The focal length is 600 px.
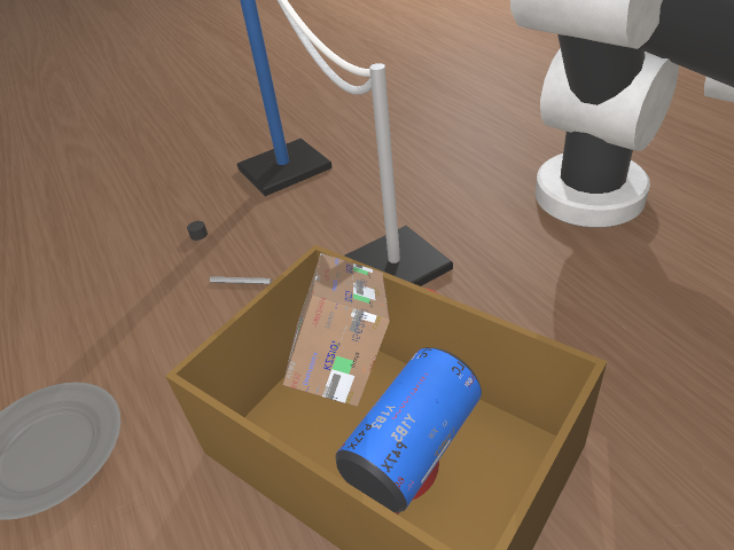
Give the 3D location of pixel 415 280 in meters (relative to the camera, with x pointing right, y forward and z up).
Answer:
(0.058, 0.716, -0.006)

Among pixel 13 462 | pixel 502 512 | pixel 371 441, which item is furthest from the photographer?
pixel 13 462

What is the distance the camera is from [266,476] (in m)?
0.500

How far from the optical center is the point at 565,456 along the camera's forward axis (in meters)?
0.458

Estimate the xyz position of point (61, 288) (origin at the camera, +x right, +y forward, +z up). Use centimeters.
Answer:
(-40.6, 79.3, -1.8)

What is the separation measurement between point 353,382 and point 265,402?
17.9 centimetres

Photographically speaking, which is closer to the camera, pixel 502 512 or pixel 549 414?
pixel 502 512

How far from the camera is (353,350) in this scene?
46.4cm

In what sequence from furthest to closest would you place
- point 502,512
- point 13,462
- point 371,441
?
point 13,462 → point 502,512 → point 371,441

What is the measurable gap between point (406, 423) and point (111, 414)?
13.24 inches

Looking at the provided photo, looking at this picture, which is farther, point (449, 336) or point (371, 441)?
point (449, 336)

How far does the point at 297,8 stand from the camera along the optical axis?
155.4cm

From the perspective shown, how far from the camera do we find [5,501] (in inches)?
21.74

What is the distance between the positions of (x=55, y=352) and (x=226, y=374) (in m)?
0.278

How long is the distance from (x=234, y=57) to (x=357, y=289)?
1.022 m

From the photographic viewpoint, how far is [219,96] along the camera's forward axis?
1.195 metres

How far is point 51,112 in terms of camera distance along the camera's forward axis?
1217mm

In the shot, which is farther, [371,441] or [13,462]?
[13,462]

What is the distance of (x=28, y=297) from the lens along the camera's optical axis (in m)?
0.786

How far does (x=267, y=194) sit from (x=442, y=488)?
0.537 m

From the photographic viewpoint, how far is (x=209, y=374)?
538mm

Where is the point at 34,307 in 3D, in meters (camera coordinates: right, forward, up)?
(-0.428, 0.769, -0.042)

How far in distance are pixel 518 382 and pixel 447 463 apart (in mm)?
99
